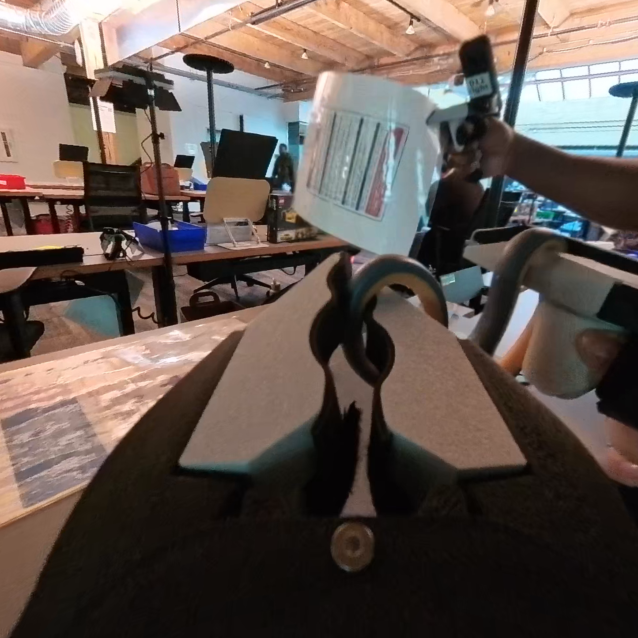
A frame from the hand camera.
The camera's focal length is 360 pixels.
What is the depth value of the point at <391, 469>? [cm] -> About 7.6 cm.
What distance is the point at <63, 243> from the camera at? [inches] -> Looks like 69.5 in.
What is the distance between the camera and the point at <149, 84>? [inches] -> I'd say 53.2 in.
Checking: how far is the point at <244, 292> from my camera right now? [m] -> Close to 3.367 m.
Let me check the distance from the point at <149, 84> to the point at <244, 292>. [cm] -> approx 210.6 cm
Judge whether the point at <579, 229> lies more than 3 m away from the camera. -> Yes.
